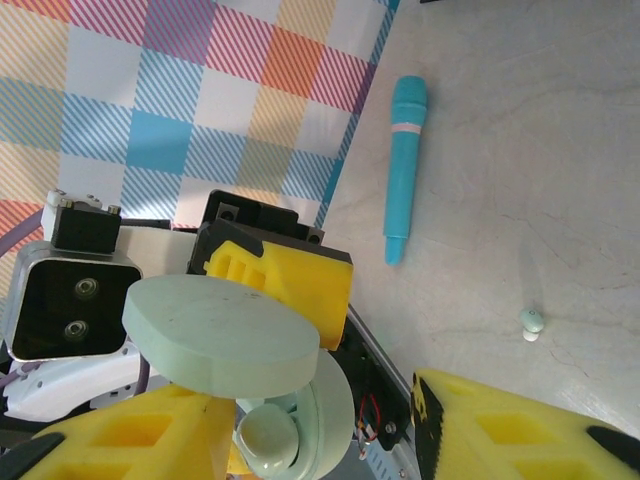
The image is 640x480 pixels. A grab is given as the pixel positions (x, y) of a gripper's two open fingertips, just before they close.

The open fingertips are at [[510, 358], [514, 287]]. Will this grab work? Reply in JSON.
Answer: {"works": false, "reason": "misses"}

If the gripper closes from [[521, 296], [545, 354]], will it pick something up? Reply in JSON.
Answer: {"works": true}

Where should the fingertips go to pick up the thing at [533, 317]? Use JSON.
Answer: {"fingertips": [[519, 296], [548, 353]]}

